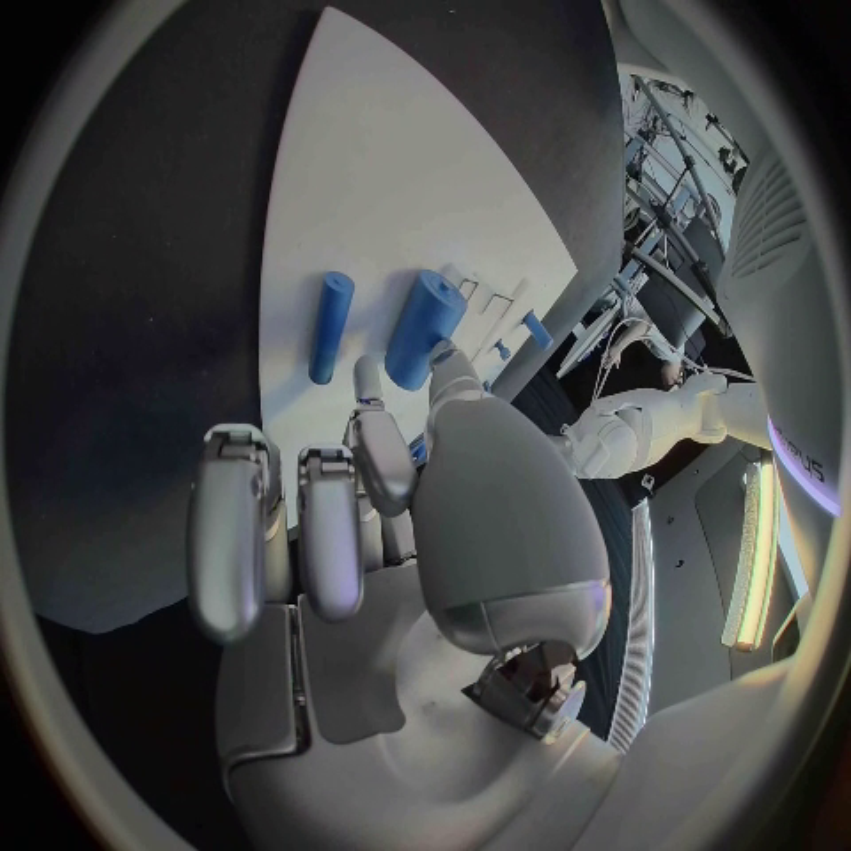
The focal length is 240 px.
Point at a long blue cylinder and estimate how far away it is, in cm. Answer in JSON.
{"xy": [337, 291], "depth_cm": 9.4}
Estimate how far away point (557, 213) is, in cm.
16.5
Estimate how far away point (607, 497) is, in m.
1.79
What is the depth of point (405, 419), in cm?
28.7
